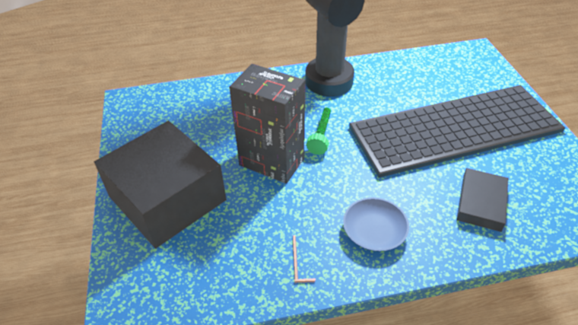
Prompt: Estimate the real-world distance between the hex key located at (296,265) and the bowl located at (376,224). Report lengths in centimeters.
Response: 13.9

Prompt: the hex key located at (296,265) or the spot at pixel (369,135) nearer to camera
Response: hex key located at (296,265)

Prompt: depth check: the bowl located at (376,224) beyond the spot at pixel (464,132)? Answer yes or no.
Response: No.

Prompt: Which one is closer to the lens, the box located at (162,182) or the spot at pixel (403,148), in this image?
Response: box located at (162,182)

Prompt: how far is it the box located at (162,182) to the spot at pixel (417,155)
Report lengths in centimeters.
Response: 41.2

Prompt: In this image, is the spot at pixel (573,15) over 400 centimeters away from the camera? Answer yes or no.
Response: No.

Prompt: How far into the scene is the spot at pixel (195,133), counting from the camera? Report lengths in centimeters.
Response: 87.6

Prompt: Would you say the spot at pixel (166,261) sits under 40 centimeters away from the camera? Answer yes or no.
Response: No.

